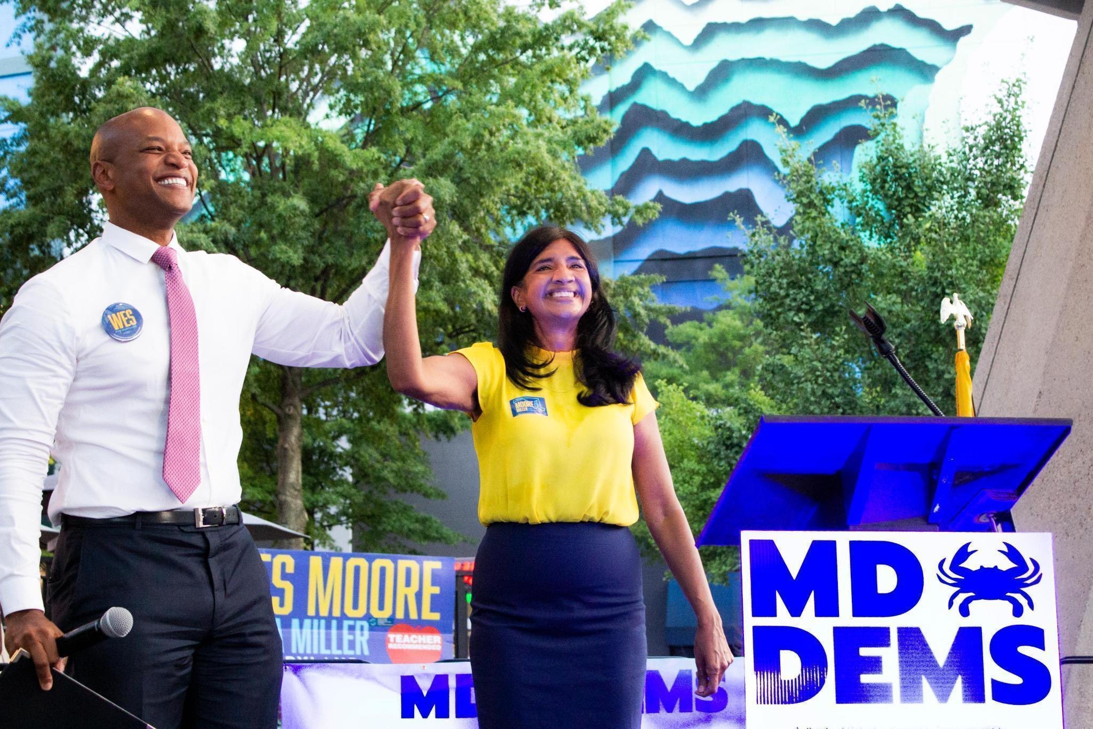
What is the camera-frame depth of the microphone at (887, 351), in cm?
350.2
